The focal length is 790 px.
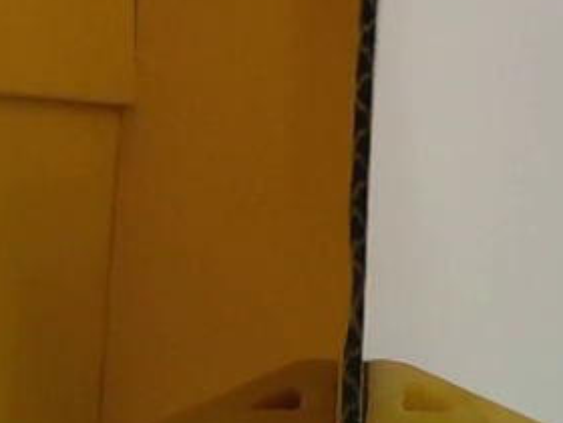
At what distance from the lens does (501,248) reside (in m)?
0.356

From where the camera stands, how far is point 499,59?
13.67 inches

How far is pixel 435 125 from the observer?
316 millimetres

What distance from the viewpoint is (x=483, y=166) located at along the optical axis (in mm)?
343

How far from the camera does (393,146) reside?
29.8 cm

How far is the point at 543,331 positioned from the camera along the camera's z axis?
1.279ft

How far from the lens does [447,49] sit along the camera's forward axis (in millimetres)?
318

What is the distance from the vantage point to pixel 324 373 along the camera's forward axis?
0.089 m

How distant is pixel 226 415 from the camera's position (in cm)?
8.1
